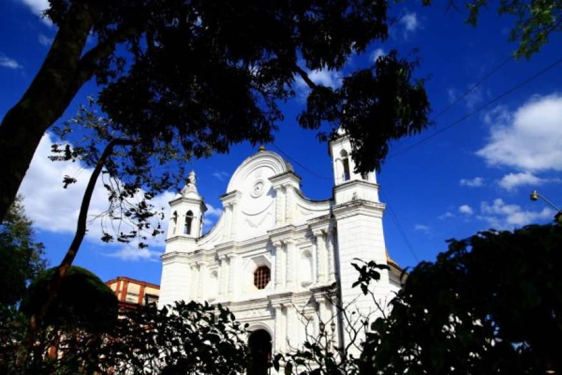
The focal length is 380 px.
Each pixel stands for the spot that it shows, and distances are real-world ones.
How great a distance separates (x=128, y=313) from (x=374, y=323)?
2.43 meters

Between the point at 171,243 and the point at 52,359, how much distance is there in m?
17.2

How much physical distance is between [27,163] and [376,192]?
13747 millimetres

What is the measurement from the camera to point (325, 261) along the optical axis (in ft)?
50.6

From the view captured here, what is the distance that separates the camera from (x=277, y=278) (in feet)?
53.4

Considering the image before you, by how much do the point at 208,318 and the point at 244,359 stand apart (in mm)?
563

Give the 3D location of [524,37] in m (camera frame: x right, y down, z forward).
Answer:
(4.95, -3.04, 7.70)

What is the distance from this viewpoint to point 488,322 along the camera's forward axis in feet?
5.50

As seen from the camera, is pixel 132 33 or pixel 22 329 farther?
pixel 132 33

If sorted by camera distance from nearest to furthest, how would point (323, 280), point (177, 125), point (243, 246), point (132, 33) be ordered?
point (132, 33), point (177, 125), point (323, 280), point (243, 246)

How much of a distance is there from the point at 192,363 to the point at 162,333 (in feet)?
1.52

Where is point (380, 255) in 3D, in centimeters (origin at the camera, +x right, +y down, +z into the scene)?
(373, 256, 1427)

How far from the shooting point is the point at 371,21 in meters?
6.80

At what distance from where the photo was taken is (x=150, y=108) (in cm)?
768

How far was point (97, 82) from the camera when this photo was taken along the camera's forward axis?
7.90 meters

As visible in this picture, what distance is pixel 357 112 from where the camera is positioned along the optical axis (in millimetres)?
6723

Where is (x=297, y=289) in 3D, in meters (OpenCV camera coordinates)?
(0.68, 4.20, 15.64)

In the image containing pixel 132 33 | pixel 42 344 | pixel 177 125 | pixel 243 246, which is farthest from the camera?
pixel 243 246

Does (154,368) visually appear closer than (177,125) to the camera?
Yes

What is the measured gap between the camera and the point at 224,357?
3.24 metres

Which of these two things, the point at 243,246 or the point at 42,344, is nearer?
the point at 42,344

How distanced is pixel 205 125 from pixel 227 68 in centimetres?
132

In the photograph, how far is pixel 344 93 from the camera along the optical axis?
22.1 feet
